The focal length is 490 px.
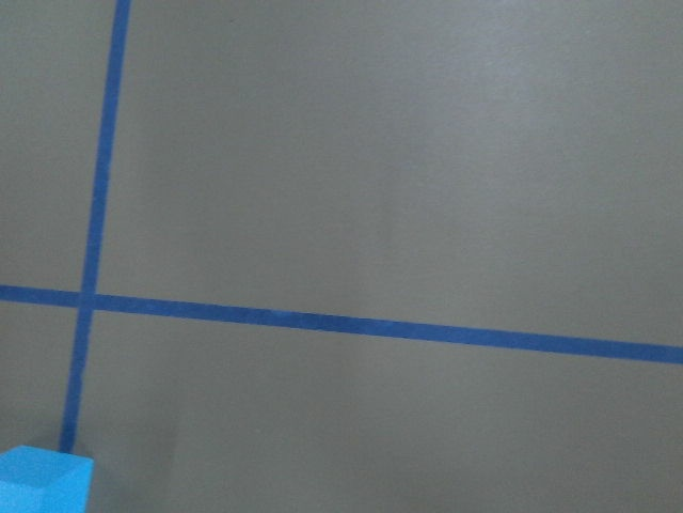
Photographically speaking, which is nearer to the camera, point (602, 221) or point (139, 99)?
point (602, 221)

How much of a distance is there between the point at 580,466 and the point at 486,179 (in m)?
0.18

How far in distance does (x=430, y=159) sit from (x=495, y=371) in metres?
0.13

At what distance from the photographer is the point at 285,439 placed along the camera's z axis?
30.0cm

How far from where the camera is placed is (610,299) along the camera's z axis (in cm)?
29.2

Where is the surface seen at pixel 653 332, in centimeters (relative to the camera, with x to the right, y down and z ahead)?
(18.4, 4.6, 29.0)

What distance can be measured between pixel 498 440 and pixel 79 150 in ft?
1.05

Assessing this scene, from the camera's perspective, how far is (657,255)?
11.50 inches

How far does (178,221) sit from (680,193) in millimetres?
307

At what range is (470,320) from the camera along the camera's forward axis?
29.7cm

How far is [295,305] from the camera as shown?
0.30 metres

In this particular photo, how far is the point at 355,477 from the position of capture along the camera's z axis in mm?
296

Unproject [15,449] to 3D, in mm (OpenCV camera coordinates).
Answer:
(-196, 117, 294)

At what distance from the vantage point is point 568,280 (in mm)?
295

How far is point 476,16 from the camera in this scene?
0.31 meters

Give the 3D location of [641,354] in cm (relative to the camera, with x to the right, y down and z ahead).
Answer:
(17.7, 5.9, 28.9)

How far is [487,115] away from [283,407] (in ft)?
0.72

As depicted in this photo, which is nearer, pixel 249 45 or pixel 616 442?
pixel 616 442

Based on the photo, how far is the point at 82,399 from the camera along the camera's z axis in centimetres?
31.0

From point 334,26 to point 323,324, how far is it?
18.8 cm

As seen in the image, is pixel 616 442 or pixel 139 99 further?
pixel 139 99
